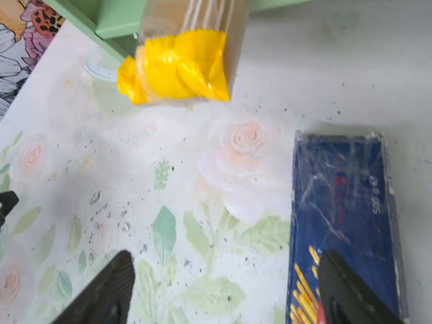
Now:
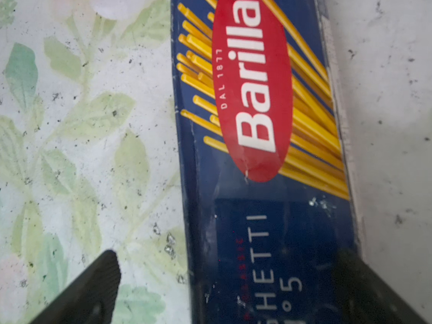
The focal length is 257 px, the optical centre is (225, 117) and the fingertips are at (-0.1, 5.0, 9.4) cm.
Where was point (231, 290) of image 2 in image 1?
out of view
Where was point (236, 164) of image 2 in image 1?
out of view
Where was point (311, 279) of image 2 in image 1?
out of view
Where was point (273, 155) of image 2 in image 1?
out of view
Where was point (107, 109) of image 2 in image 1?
[224, 292]
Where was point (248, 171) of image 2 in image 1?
out of view
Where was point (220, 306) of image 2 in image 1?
out of view
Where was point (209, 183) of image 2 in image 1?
out of view
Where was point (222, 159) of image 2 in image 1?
out of view
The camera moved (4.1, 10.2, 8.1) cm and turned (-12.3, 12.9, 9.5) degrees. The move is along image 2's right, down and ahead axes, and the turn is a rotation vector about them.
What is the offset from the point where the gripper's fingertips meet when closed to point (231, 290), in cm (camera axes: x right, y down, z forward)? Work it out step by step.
Same point in image 1: out of view, so can't triangulate
Depth by eye ≈ 10.1 cm
Right of the camera ≈ 0.2 cm
Down from the camera ≈ 6.4 cm
Offset = (right, down, depth) - fingertips = (0.2, 6.4, 10.1) - (-0.1, 5.0, 9.4) = (0.3, 1.4, 0.7) cm
Is that point where the fingertips would close? maybe
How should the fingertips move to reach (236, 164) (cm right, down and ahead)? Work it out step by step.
Same point in image 1: out of view, so can't triangulate
Depth by eye ≈ 10.4 cm
Right of the camera = (x - centre x) · depth / focal length = (236 - 225) · 10.4 / 257 = 0.4 cm
Down from the camera = (y - centre y) · depth / focal length = (164 - 117) · 10.4 / 257 = 1.9 cm
Offset = (right, down, depth) - fingertips = (0.4, 1.9, 10.4) - (-0.1, 5.0, 9.4) = (0.5, -3.1, 1.0) cm
Is that point where the fingertips would close? no
